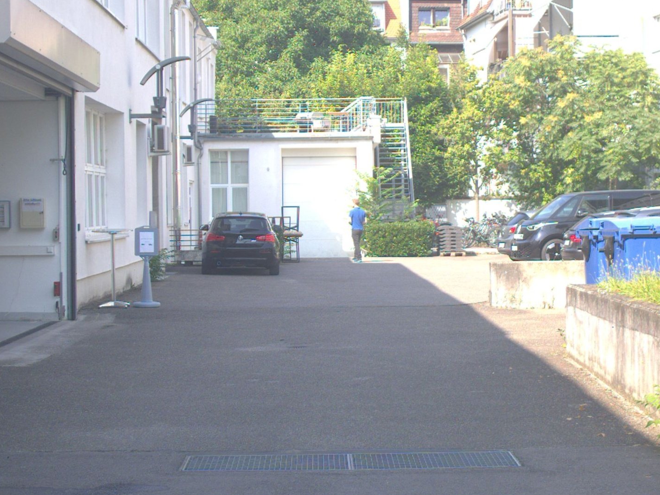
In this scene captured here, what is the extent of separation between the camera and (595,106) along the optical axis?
2232 inches

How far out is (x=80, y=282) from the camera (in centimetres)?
2219

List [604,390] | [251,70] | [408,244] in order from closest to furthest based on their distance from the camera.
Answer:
[604,390] → [408,244] → [251,70]

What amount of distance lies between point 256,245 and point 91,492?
87.1 ft

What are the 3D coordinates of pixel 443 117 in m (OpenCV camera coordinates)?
(4.48, -5.11, 62.70)

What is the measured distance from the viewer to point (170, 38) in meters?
34.4

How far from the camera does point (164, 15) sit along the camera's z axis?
34366 mm

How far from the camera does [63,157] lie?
72.3 feet

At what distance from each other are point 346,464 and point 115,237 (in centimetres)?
1571

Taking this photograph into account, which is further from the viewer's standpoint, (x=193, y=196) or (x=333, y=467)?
(x=193, y=196)

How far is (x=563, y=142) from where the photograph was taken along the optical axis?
57494 mm

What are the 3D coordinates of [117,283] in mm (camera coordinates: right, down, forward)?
(-3437, 580, 25702)

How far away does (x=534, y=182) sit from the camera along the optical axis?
59555mm

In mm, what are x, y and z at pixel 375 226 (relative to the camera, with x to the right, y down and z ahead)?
(1273, -581, 44602)

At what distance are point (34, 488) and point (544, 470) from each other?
10.0 ft

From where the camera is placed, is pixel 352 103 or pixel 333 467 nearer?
pixel 333 467

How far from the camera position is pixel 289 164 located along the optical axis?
51.5 meters

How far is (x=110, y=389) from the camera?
13750 millimetres

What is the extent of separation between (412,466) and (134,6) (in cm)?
1916

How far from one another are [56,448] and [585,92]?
48836 mm

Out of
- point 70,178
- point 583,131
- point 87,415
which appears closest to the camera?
point 87,415

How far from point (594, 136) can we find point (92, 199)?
118ft
